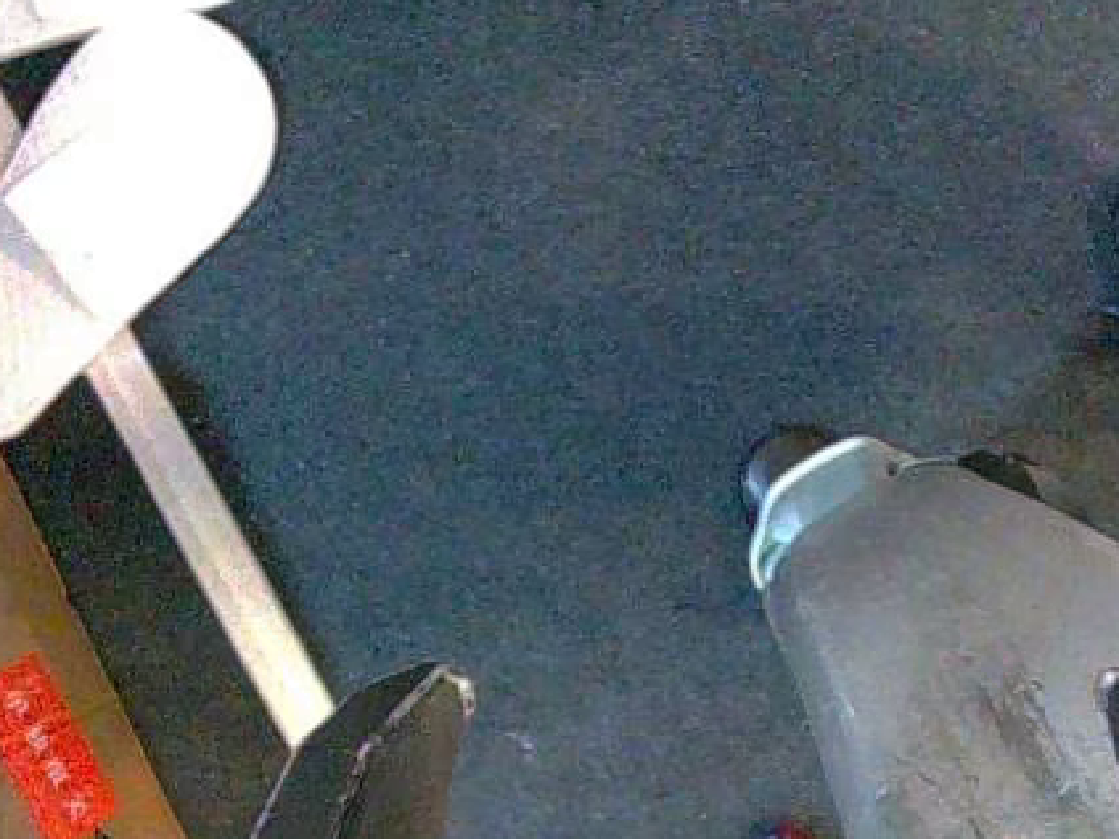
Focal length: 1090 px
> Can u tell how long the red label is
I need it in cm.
9
